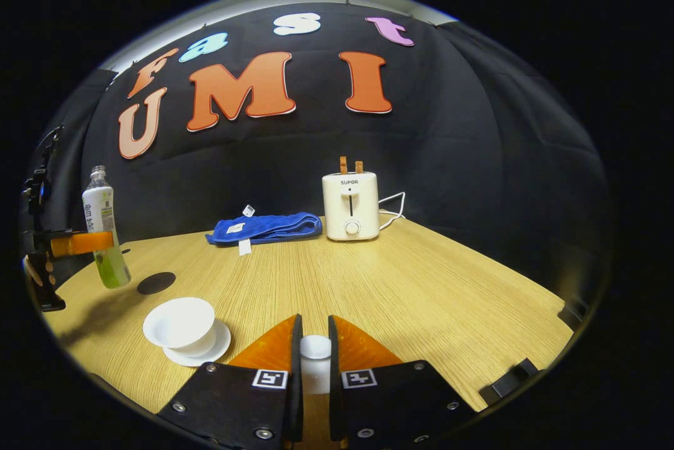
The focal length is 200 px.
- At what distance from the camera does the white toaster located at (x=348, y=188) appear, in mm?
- 419 millimetres
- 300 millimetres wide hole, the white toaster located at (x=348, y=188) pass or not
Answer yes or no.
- yes
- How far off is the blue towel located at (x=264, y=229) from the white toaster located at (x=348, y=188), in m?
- 0.258 metres
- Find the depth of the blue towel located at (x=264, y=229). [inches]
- 21.2 inches
